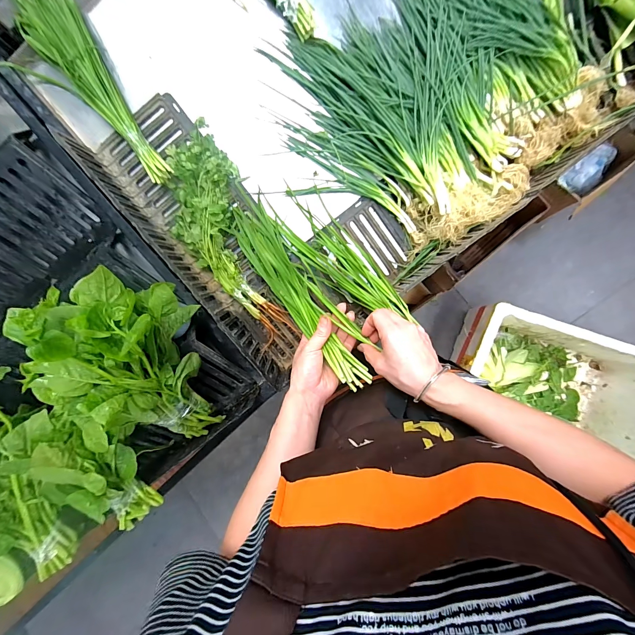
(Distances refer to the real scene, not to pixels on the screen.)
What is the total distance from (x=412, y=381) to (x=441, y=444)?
0.09 m

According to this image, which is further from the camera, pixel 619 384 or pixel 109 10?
pixel 619 384

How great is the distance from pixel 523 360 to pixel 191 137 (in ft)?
4.35

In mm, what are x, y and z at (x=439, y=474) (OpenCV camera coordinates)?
(96, 123, 232)

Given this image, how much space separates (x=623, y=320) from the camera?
125.8 cm

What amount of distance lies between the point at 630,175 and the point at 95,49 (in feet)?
6.33

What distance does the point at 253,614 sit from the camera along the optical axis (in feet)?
0.54

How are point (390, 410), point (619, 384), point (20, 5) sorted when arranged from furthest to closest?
point (619, 384) > point (20, 5) > point (390, 410)

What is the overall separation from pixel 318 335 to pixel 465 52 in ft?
1.78

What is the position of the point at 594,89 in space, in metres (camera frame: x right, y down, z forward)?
(0.484, -0.399, 0.519)

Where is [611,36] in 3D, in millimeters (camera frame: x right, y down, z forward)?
(508, -485, 513)

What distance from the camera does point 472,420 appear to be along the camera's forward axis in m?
0.33

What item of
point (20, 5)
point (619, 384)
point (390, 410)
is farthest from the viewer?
point (619, 384)

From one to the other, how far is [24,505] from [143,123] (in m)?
0.70

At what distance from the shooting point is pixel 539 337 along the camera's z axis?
123.6 cm

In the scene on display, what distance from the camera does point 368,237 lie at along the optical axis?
1.914ft

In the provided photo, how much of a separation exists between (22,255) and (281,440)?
588 mm

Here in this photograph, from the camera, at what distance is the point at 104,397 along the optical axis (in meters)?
0.43

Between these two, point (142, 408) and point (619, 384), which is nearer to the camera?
point (142, 408)

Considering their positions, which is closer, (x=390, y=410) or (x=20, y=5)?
(x=390, y=410)

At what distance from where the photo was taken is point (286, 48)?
527 millimetres

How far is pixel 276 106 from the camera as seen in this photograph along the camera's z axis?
0.55 m

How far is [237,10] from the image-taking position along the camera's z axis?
0.51m
